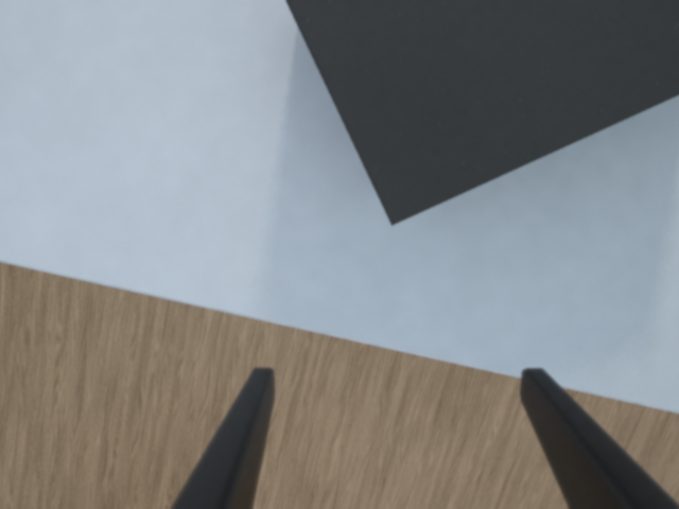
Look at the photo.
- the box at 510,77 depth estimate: 19.8 cm.
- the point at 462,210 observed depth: 27.1 cm.
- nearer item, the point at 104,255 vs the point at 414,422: The point at 104,255.
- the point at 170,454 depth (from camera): 111.7 cm.
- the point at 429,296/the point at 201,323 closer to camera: The point at 429,296.
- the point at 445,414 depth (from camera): 107.2 cm.
